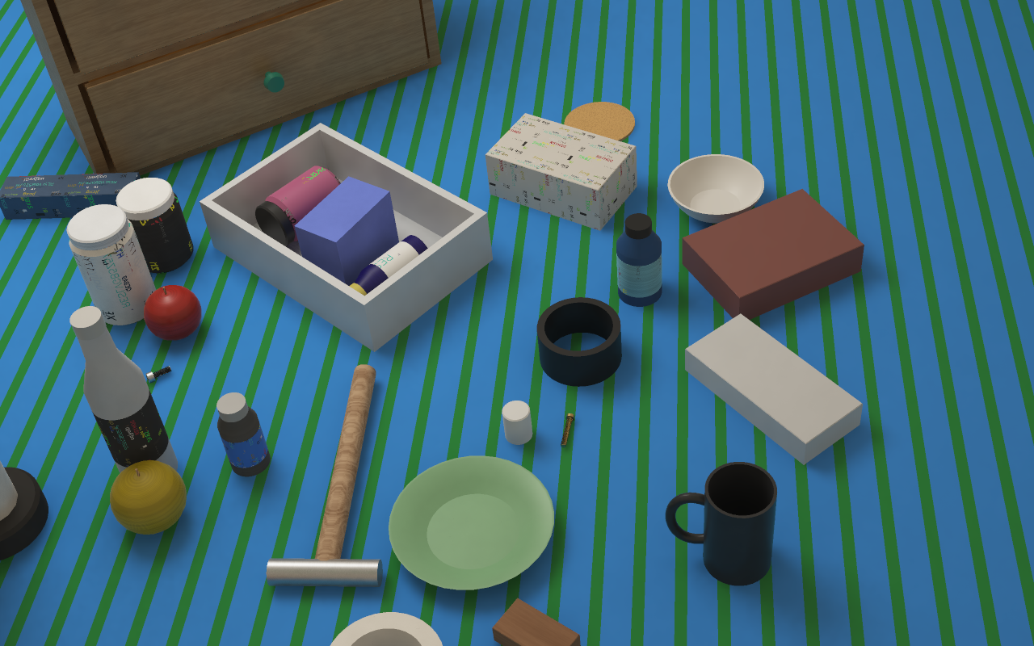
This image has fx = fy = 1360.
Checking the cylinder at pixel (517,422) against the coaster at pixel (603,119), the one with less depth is the cylinder.
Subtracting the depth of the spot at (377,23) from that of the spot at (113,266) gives -1 ft.
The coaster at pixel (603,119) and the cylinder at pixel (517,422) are 2 ft apart.
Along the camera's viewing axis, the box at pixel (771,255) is 5 ft out.
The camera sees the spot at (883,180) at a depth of 6 ft.
